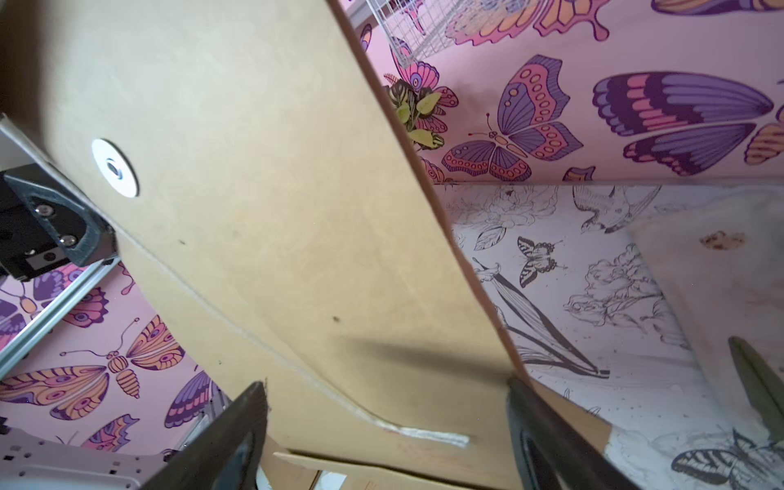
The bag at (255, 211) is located 79mm from the end effector's fingertips.
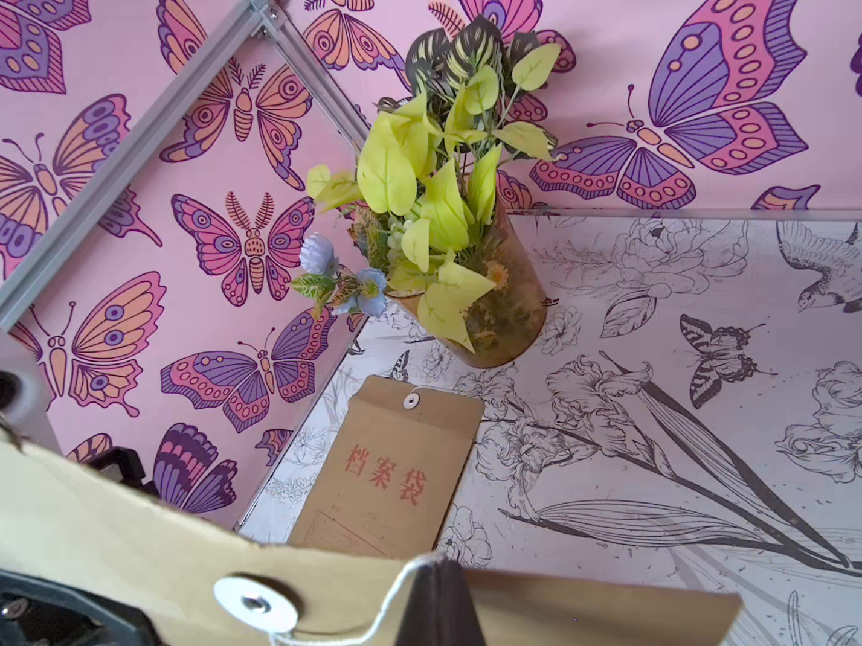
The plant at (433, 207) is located 370mm from the end effector's fingertips.
